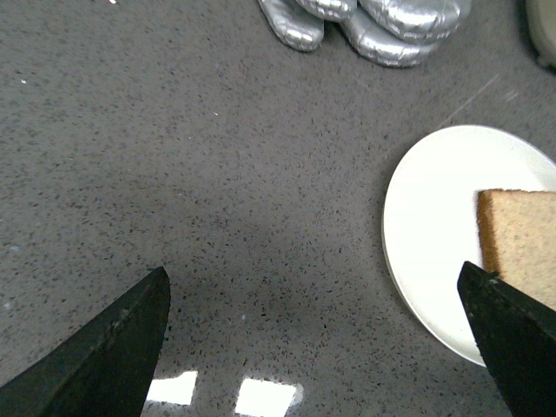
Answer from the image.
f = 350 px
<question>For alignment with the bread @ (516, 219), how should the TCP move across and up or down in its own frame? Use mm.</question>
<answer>177 millimetres right and 72 millimetres down</answer>
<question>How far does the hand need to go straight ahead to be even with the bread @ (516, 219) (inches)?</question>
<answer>6.0 inches</answer>
